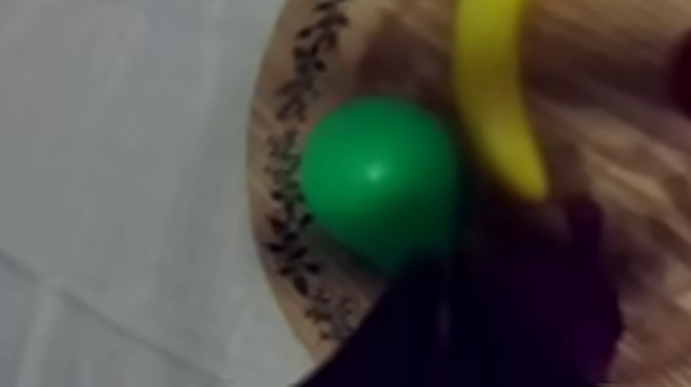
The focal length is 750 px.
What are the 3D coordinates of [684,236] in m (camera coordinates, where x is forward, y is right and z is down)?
(0.301, 0.147, 0.021)

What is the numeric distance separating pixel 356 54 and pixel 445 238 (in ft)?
0.321

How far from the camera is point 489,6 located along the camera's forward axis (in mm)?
295

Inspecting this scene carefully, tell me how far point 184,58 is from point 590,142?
0.209 m

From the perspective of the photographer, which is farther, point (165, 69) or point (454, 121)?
point (165, 69)

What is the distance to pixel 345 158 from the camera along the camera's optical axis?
0.292m

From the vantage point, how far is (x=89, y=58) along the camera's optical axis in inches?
15.70

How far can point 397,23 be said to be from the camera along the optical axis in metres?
0.341

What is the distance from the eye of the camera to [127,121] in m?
0.389

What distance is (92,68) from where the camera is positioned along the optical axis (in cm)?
39.8

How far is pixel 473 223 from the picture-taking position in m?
0.324

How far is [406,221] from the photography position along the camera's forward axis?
0.296 m

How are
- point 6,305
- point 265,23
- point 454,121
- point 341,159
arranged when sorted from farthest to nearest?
point 6,305
point 265,23
point 454,121
point 341,159

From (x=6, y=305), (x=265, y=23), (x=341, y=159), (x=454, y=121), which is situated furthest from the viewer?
(x=6, y=305)

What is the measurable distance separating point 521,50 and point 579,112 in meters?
0.038

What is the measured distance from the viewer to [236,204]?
1.203 ft

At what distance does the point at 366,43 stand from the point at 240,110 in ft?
0.240

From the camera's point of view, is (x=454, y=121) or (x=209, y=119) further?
(x=209, y=119)

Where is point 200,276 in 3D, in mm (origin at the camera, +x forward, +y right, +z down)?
(370, -74, 42)

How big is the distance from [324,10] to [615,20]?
13.6cm

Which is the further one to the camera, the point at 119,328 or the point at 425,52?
the point at 119,328

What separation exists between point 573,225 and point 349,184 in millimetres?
91

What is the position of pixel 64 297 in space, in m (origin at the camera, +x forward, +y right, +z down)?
(0.395, -0.159, 0.060)
